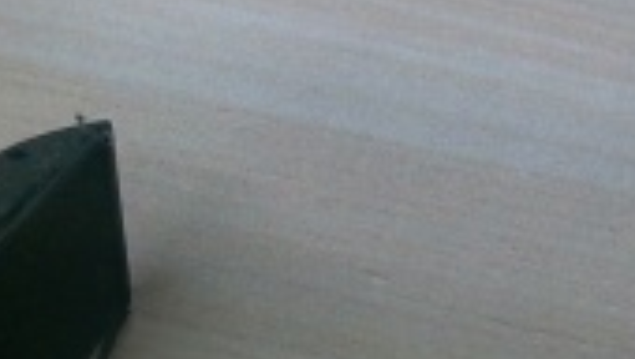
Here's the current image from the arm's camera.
Of the point at x=233, y=166 and the point at x=113, y=207, the one in front from the camera's view is the point at x=113, y=207.
The point at x=263, y=271 appears at a camera distance of 4.1 inches.
The estimated depth of the point at x=461, y=5 from the camera is 4.6 inches.
The depth at the point at x=614, y=330 is 3.8 inches.
The point at x=132, y=20 is at a depth of 4.7 inches.
In this image, the depth of the point at x=147, y=91 is roughly 4.5 inches.
